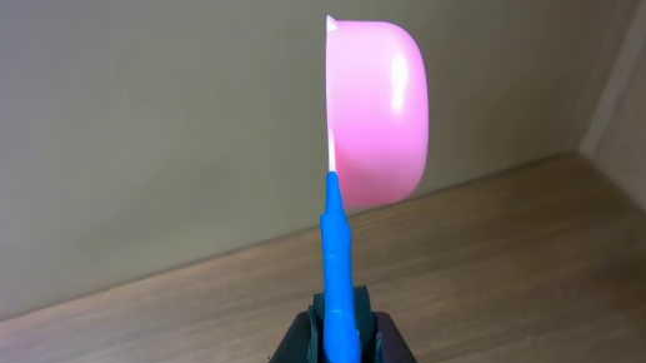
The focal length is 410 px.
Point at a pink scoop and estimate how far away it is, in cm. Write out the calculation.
Pixel: (376, 83)
Edge pixels: (377, 21), (377, 204)
Apparent size = 204 - 21 = 183 px
Physical size ~ 6.5 cm
Depth = focal length * physical size / apparent size = 410 * 6.5 / 183 = 14.6 cm
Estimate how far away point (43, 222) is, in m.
0.49
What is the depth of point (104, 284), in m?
0.59
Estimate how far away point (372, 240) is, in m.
0.60
